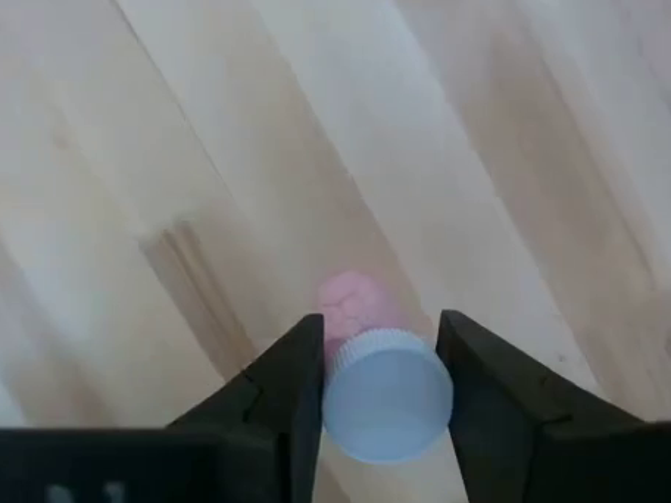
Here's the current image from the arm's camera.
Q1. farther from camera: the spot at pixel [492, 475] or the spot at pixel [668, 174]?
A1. The spot at pixel [668, 174].

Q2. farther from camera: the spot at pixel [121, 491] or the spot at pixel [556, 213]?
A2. The spot at pixel [556, 213].

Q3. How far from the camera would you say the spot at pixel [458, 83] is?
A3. 17.3 centimeters.

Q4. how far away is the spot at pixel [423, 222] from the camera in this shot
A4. 18.3 centimeters.

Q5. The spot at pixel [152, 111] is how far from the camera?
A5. 18.5 centimeters.

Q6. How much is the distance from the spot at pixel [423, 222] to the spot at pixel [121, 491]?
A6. 15.7 centimeters.

